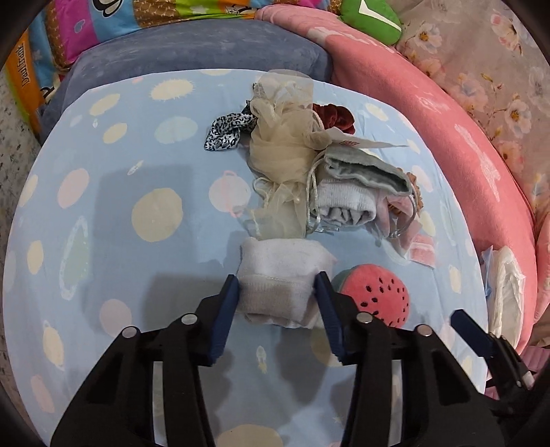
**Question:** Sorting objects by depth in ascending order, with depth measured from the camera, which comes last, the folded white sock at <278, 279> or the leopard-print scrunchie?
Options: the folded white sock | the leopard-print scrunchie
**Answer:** the leopard-print scrunchie

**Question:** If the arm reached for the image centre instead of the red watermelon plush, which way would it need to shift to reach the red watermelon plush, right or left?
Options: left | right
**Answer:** right

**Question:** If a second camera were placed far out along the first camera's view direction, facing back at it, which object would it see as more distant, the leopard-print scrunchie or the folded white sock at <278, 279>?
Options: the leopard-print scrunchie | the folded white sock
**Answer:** the folded white sock

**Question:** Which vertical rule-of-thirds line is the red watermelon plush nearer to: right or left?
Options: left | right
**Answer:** right

